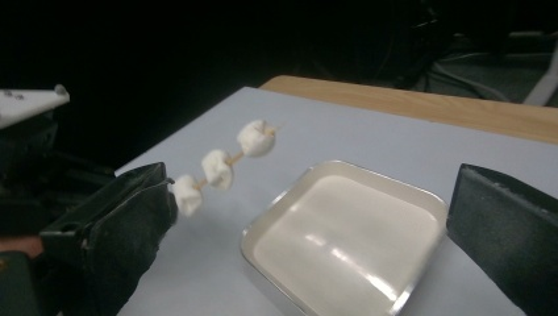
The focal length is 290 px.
(1) The white marshmallow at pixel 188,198 is where the tray at pixel 340,244 has to end up. Which way does it move, left or right?
Solution: left
(2) Is the measured width of the white marshmallow below 4 centimetres? Return a boolean.
Solution: True
